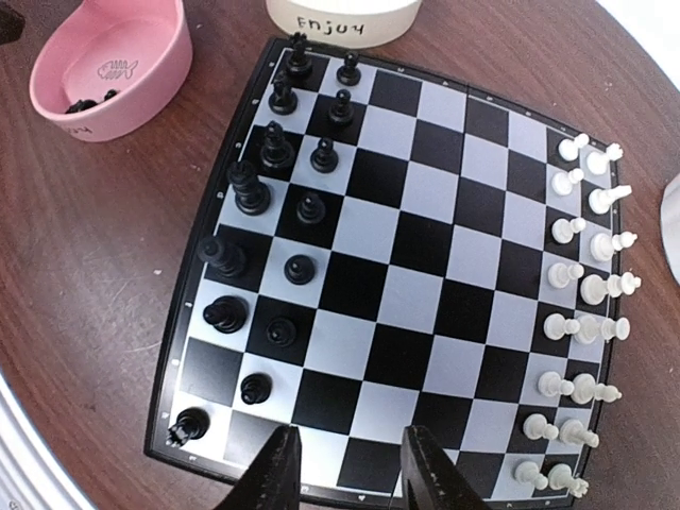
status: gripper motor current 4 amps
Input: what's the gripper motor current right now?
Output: the gripper motor current is 4 amps.
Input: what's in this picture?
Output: a chessboard with black and white pieces set out on opposite sides sits on a brown wood-look table, with a pink bowl and a cream bowl nearby.
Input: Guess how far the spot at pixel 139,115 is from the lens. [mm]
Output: The spot at pixel 139,115 appears at a camera distance of 201 millimetres.
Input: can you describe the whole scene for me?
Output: a black and white chessboard lies on a brown wood-look surface, with dark pieces along the left side and white pieces along the right. a pink bowl with some small dark things in it is at the top left, and a cream bowl with the word enjoy on it is at the top. two dark gripper fingers poke in from the bottom edge.
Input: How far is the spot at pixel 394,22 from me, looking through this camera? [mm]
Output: The camera sees the spot at pixel 394,22 at a depth of 220 millimetres.
